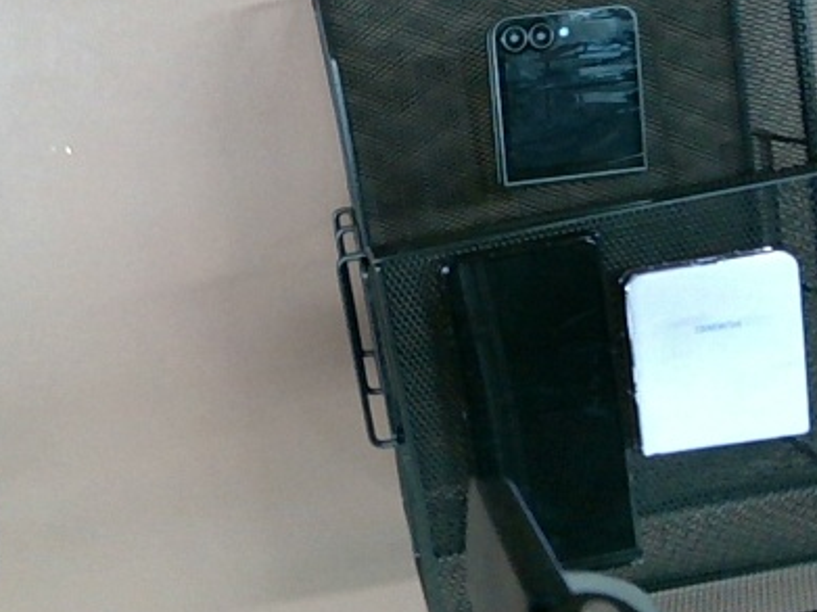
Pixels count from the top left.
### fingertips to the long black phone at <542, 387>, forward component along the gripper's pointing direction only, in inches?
7.5

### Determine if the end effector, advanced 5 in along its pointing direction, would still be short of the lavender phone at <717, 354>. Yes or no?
yes

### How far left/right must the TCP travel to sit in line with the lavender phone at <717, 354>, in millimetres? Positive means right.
200

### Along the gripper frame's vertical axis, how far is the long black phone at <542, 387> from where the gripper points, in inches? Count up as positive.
-1.7

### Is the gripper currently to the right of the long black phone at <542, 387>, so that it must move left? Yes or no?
no

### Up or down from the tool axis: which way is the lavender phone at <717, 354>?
down

